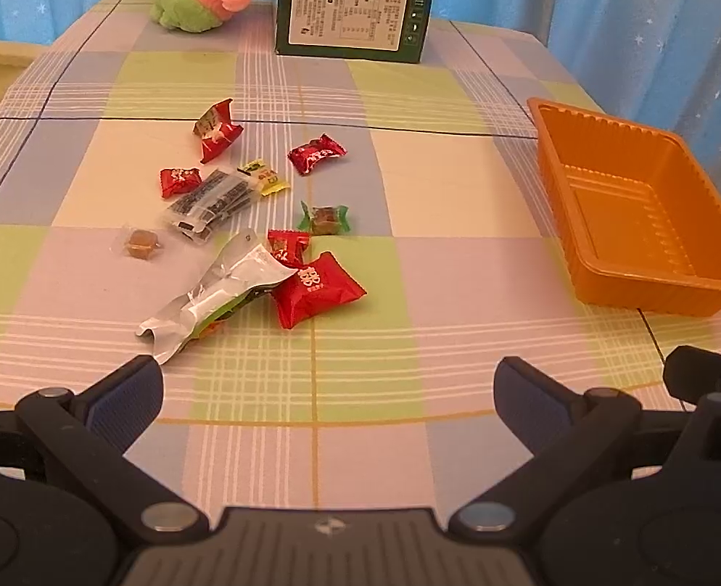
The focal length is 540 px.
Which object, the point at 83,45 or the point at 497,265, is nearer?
the point at 497,265

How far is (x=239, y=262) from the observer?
14.42 inches

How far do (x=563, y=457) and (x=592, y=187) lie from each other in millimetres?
559

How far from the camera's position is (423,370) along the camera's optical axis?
1.227 ft

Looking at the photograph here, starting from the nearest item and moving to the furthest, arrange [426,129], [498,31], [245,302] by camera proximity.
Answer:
[245,302] → [426,129] → [498,31]

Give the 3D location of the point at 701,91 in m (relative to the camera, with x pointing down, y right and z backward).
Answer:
(-0.421, 0.769, -0.973)

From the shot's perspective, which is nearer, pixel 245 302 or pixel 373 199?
pixel 245 302

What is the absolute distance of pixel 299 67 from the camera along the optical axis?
647 mm

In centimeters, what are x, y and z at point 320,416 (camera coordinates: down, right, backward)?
(7.8, -2.4, -33.7)

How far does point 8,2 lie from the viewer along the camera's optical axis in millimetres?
1019

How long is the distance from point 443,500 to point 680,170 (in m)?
0.474

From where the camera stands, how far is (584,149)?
571mm

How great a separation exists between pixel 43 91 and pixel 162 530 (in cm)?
64.8

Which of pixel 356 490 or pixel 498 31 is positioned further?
pixel 498 31

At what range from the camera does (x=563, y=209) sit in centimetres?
42.7

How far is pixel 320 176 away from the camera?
50.3 cm

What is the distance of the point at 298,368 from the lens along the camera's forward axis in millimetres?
358

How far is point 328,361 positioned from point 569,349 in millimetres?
190

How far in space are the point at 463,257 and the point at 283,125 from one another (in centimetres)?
24.4

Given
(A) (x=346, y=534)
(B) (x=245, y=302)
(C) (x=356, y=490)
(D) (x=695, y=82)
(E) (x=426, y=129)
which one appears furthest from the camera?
(D) (x=695, y=82)

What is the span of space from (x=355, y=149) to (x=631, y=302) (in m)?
0.309

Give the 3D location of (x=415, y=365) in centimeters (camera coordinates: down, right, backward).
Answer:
(5.1, 3.8, -37.5)

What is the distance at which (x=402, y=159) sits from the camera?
0.541 metres
